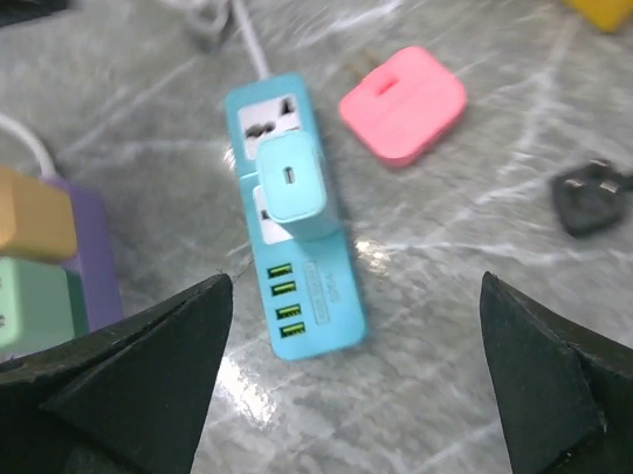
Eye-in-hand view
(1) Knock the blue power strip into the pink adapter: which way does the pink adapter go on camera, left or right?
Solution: right
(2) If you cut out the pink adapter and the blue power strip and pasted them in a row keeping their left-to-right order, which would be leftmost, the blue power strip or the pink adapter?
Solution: the blue power strip
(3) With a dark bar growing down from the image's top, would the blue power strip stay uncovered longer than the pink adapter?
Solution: yes
